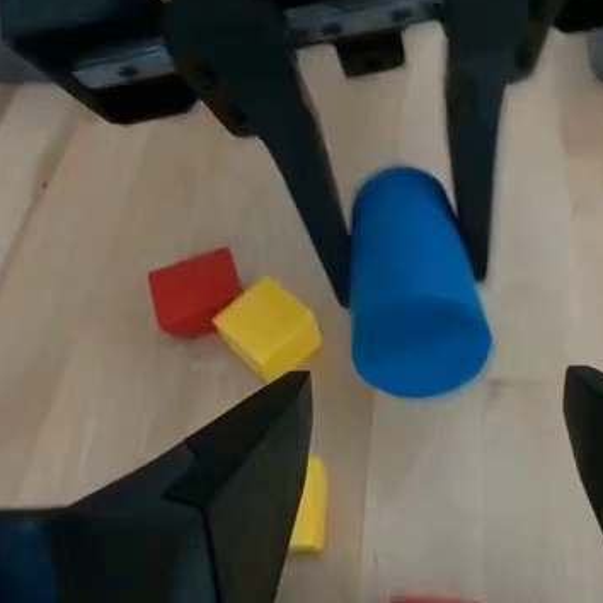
**From the yellow cube at (266, 322), in which camera directions and by how much does the small red cube at (195, 285) lie? Left/right, up/down, forward/back please.**
left: 35 millimetres, up: 16 millimetres, forward: 19 millimetres

**Does the small red cube at (195, 285) have a width below 20 millimetres?**
no

**Is the width of the yellow cube at (266, 322) over 20 millimetres?**
yes

